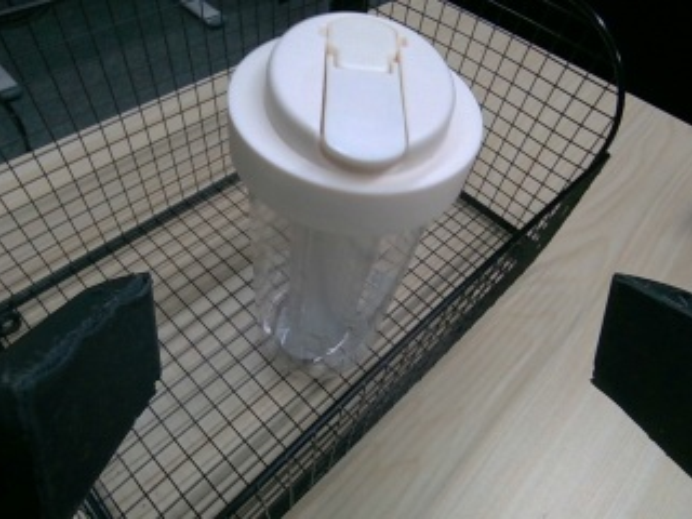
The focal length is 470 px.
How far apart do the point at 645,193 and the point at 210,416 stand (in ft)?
1.30

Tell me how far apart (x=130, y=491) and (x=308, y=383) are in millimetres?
109

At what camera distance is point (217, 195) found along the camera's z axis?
36.9 cm

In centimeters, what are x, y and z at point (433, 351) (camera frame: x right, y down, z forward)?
(5.1, 5.4, 27.9)

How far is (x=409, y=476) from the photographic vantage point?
0.26m

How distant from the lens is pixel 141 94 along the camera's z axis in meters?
1.38

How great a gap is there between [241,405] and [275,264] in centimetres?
11.7

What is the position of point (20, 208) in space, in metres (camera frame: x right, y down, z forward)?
(-0.243, -0.038, 0.342)

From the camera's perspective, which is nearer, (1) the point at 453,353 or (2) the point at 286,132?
(2) the point at 286,132

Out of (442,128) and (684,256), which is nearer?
(442,128)

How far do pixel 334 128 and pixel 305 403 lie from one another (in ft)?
0.64

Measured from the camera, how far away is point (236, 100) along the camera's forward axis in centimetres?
14.1

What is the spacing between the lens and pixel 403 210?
137mm

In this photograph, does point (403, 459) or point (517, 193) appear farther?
point (517, 193)

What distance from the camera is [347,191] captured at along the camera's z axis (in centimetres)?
12.7

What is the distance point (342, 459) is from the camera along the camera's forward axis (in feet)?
0.86

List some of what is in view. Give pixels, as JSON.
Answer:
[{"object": "clear tumbler", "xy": [336, 286]}]

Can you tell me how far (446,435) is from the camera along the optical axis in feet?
0.90
